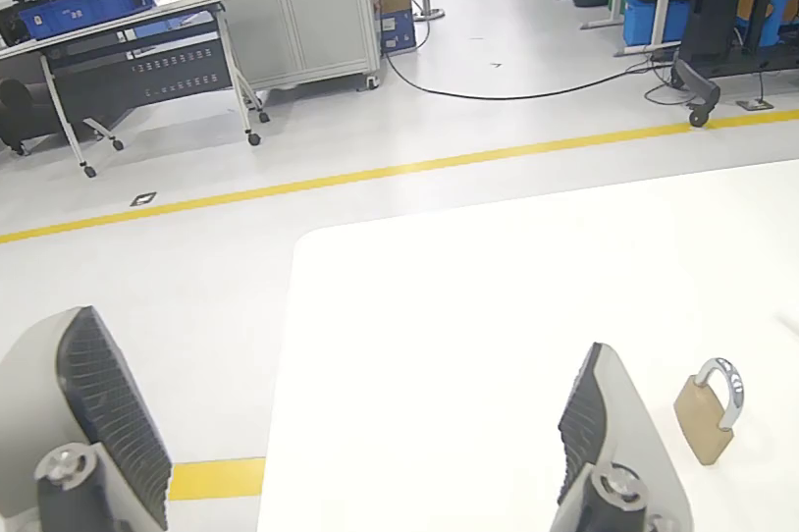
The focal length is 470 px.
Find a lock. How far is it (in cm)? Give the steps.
Location: (708, 414)
Opposite edges: (678, 394), (735, 422)
Span in the image = sqrt((735 - 678)**2 + (422 - 394)**2) = 64 px
True span ~ 3.7 cm
Depth = focal length * true span / span in the image = 470 * 3.7 / 64 = 27.2 cm
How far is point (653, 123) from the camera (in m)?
2.074
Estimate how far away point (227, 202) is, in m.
2.262
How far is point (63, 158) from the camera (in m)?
3.246
